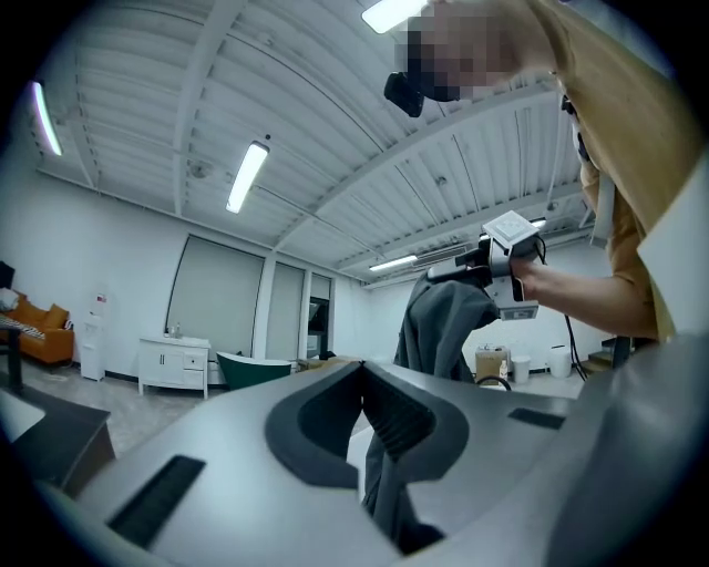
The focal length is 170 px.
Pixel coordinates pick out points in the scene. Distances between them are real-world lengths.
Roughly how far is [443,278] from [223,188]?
2.892 m

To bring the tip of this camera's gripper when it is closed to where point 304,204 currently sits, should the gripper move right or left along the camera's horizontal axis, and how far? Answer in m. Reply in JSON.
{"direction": "left", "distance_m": 0.833}

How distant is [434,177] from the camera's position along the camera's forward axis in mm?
1831

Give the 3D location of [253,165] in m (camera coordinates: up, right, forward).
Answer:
(1.123, -1.021, 1.266)

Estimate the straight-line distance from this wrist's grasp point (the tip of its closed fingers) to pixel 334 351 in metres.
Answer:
4.331

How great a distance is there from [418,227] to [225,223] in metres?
3.538

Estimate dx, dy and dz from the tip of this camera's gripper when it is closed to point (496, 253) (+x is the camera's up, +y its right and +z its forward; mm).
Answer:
(96, 197, 96)

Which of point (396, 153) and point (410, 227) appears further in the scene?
point (410, 227)

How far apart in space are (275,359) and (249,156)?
3400 mm

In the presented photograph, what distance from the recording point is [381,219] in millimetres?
2714

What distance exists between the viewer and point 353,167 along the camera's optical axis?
1.755 metres

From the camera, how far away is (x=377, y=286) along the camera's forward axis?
5.012m

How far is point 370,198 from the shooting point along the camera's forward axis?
2.246m

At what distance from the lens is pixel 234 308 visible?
269.3 centimetres

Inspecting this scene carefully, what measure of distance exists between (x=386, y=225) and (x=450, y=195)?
1.171m

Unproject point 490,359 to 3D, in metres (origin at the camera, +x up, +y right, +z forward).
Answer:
(-1.361, 2.287, 2.327)

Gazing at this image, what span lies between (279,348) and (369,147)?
373.1cm

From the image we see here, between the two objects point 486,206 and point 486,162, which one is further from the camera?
point 486,206

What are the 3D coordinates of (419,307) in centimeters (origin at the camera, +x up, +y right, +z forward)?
(-3.9, 9.0, 24.1)

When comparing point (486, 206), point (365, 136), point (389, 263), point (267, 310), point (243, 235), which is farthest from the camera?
point (389, 263)

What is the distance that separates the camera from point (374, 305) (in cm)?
523.2

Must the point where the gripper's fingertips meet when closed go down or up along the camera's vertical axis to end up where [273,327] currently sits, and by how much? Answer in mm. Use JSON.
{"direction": "down", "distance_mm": 894}

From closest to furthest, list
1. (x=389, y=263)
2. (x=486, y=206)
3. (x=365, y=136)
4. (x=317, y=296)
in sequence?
(x=365, y=136) → (x=486, y=206) → (x=389, y=263) → (x=317, y=296)

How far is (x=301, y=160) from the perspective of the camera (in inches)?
63.12

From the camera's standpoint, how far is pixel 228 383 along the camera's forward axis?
6.249 feet

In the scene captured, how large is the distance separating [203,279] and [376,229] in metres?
3.275
